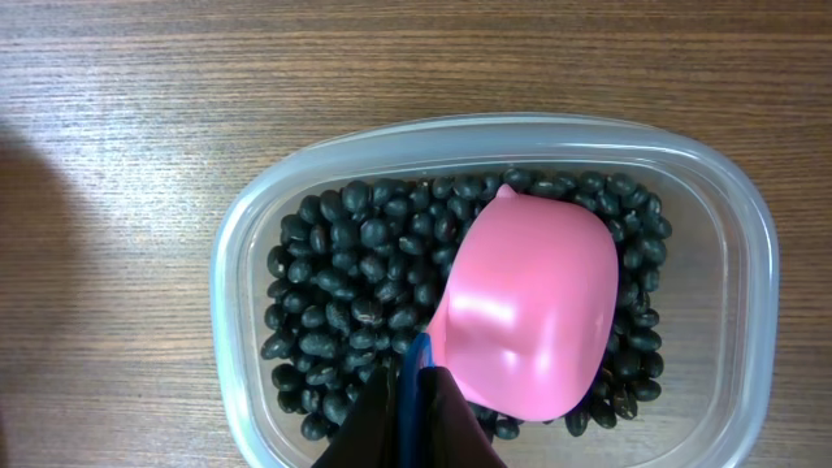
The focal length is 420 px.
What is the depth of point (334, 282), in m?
0.14
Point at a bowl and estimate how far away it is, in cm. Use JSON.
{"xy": [388, 148], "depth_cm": 11.7}
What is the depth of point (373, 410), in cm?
7.0
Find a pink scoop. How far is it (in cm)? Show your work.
Pixel: (518, 330)
Edges: (490, 407), (567, 204)
Apparent size = sqrt((567 - 490)**2 + (407 - 204)**2) = 217 px
Real size ~ 6.7 cm
Distance from the camera = focal length * real size / apparent size = 420 * 6.7 / 217 = 13.0 cm
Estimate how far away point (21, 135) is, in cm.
19.1
